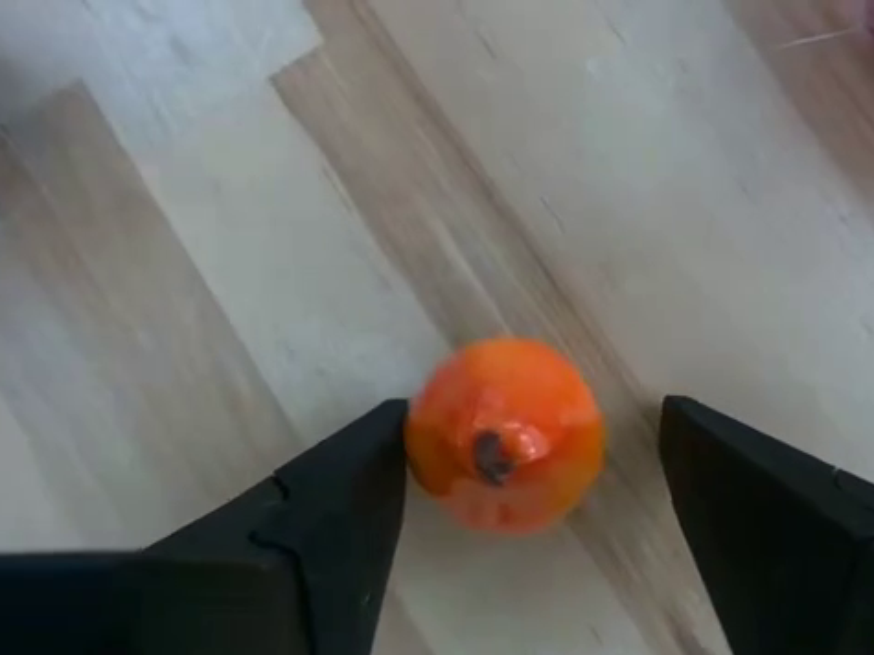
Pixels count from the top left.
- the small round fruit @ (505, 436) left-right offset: 0.8 cm to the left.
